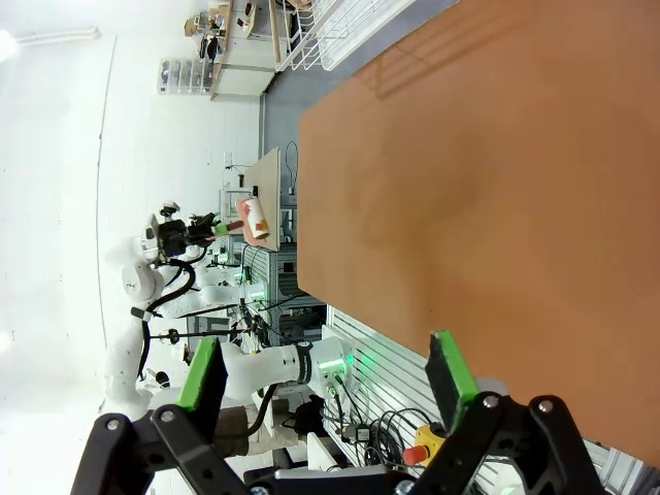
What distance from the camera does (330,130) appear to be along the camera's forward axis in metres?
0.977

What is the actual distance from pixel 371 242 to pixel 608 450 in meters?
0.602

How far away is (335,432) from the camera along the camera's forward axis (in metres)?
1.153

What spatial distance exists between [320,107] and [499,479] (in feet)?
3.331

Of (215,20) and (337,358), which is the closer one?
(337,358)

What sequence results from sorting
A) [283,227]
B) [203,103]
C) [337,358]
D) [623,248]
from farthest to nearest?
1. [203,103]
2. [283,227]
3. [337,358]
4. [623,248]

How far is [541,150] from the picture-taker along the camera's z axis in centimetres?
38.7

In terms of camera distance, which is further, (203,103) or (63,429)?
(203,103)

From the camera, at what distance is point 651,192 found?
0.259m

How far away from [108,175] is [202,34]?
6.013 feet

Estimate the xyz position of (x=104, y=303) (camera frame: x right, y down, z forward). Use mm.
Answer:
(-2469, 534, 3545)

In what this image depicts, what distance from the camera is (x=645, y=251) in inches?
10.63

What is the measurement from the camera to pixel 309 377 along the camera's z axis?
107.0 centimetres

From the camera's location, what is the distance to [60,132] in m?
3.160

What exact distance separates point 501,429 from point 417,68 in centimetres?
65.0

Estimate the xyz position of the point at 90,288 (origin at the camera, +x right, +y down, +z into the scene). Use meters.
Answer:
(-2.609, 0.363, 3.464)

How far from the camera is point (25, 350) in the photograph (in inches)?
121.16

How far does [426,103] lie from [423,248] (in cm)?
24.9

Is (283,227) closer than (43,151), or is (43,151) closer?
(283,227)

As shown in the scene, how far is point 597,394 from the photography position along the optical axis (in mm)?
314

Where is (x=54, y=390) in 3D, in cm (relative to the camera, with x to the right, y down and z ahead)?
(-319.6, 156.6, 326.7)

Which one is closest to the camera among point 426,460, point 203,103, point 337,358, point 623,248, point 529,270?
point 623,248

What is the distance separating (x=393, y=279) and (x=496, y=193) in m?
0.303
